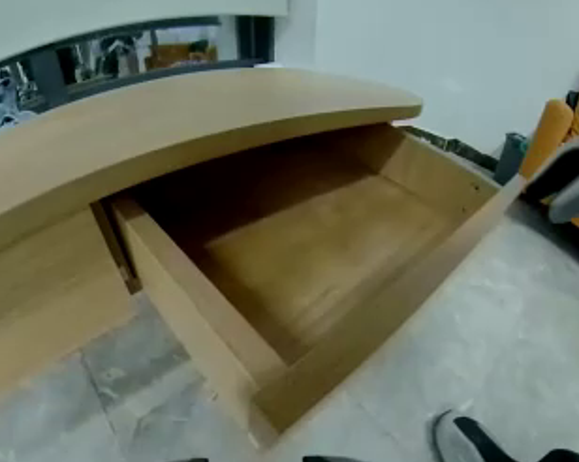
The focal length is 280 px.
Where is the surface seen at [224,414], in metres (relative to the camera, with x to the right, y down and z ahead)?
(-0.106, 0.311, 0.407)

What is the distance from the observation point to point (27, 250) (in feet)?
0.384

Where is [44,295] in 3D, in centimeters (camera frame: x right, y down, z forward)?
(-15.1, 3.1, 13.4)

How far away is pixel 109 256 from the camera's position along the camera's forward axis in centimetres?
16.2

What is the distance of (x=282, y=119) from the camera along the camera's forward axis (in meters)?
0.197

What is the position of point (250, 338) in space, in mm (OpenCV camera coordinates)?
(-15, 42, 104)

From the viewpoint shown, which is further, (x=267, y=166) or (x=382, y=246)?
(x=267, y=166)

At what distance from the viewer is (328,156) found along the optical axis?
410 mm

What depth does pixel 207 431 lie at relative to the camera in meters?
0.377

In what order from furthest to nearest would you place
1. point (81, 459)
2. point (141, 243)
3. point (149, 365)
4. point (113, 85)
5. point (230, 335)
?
point (113, 85), point (149, 365), point (81, 459), point (141, 243), point (230, 335)

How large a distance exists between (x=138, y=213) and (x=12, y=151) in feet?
0.592

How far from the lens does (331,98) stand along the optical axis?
27.7 cm

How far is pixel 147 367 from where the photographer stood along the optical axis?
1.520ft

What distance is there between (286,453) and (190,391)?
0.207 meters

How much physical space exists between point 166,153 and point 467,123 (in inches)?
80.22

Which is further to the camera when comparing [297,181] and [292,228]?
[297,181]

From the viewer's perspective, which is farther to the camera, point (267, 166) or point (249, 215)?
point (267, 166)

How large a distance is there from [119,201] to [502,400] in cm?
73.2

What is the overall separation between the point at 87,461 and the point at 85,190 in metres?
0.496

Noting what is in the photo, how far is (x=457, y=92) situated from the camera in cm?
165.6

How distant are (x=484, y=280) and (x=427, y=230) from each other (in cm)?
64.2

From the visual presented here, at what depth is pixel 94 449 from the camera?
0.314 metres

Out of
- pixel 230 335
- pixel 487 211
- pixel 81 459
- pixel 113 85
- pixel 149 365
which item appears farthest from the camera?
pixel 113 85
